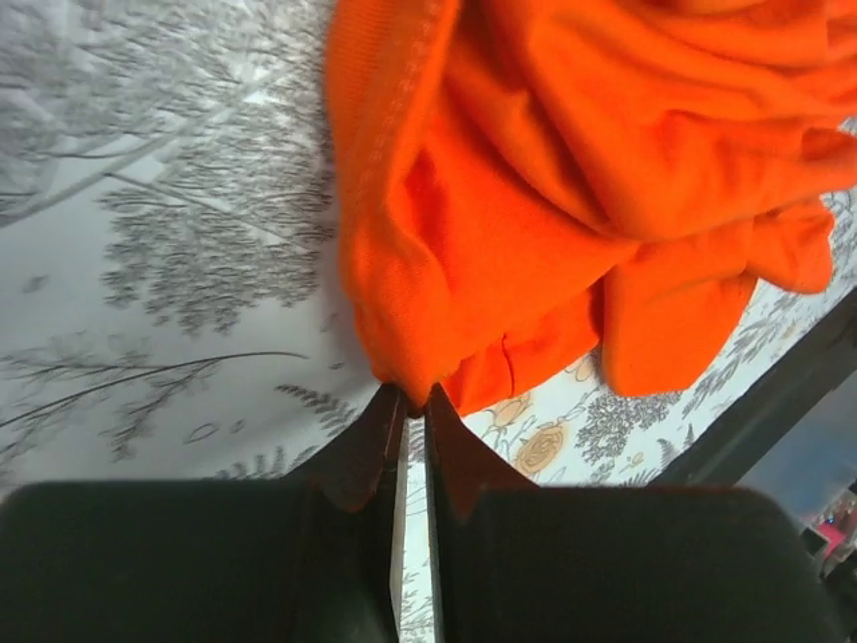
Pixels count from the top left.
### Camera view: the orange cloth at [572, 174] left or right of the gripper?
right

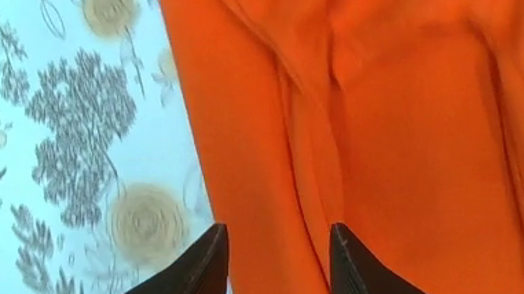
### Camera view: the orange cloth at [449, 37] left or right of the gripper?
right

